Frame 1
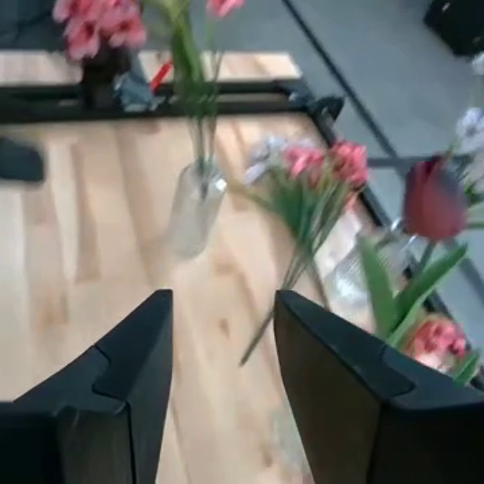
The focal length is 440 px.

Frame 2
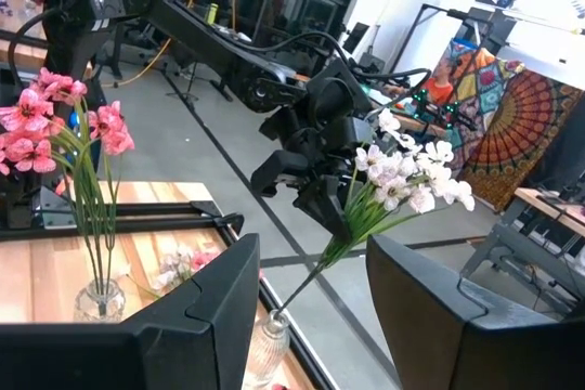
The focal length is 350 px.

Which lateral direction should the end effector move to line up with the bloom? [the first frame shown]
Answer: right
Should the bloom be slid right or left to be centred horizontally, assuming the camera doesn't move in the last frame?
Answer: right
